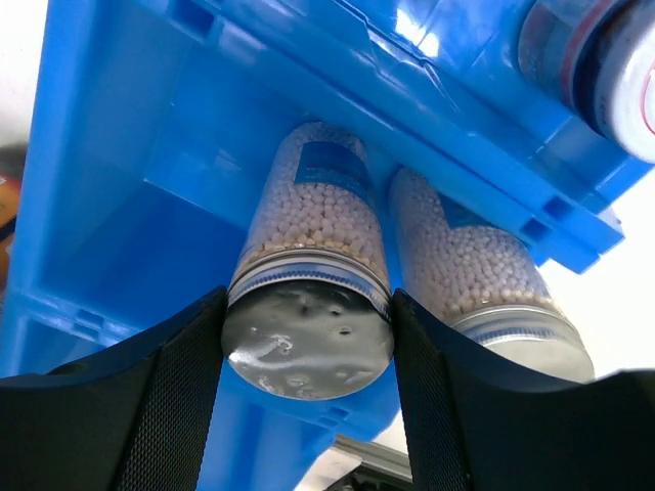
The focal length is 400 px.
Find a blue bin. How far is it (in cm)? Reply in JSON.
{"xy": [169, 99], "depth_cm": 22.6}
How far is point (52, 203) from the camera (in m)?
0.15
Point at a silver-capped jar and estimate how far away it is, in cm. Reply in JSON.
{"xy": [310, 294], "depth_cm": 10.9}
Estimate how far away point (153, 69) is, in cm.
17.6
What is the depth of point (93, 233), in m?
0.21
